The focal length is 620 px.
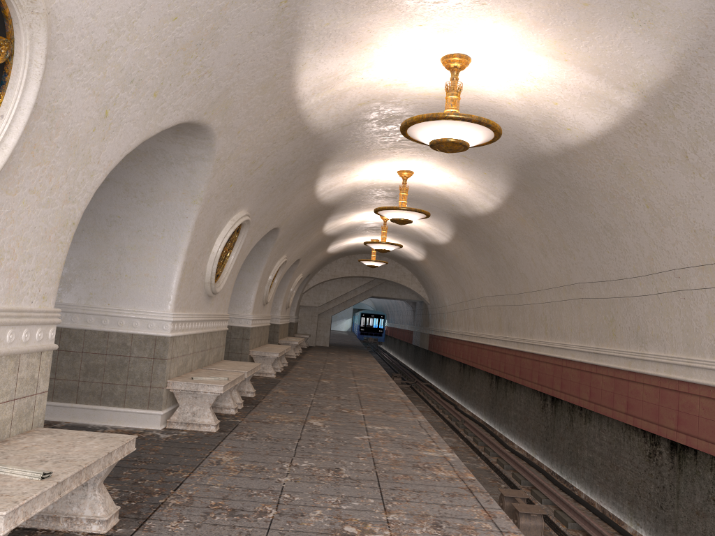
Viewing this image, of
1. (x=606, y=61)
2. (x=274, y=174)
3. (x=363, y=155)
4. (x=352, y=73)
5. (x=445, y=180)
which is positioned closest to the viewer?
(x=606, y=61)

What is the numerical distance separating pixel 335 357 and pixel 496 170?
12206mm

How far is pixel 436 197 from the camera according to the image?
41.1 ft

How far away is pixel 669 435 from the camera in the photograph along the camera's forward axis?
22.8 feet

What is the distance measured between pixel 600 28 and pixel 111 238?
510 cm

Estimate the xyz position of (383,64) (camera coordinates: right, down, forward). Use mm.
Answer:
(263, -2045, 6222)

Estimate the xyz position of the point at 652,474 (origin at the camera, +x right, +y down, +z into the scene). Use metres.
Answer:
(3.54, 2.48, 7.44)

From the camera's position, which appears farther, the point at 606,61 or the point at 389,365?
the point at 389,365

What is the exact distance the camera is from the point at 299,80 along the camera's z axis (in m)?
5.83

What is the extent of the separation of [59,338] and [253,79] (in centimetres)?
351

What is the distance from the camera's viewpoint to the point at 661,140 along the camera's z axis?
19.3 ft

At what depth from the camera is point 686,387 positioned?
6.71 meters

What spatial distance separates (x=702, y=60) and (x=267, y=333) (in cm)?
1237

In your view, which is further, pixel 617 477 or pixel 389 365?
pixel 389 365

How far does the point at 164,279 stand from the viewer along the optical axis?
21.7ft

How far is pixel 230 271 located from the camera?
8795 millimetres

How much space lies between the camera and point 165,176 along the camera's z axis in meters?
6.16

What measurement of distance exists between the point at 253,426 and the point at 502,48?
15.8 ft

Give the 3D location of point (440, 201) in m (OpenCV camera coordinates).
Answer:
(1.70, -1.37, 12.73)

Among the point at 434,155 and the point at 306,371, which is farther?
the point at 306,371

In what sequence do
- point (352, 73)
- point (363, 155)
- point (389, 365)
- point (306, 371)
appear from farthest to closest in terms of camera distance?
point (389, 365)
point (306, 371)
point (363, 155)
point (352, 73)

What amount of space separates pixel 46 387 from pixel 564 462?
8.68 meters

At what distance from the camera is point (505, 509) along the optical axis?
26.9ft
